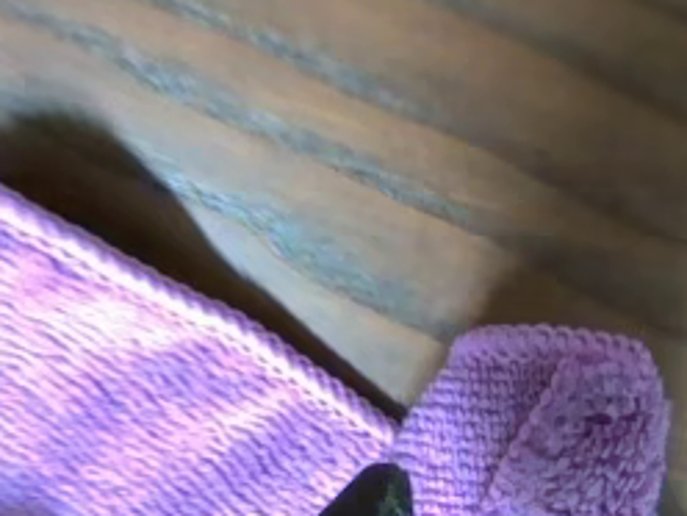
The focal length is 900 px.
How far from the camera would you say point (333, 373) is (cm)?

around 14.7 centimetres

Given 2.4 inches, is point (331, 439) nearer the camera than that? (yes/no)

no

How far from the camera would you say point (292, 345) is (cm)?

around 14.7 centimetres

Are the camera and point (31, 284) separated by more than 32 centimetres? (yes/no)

no

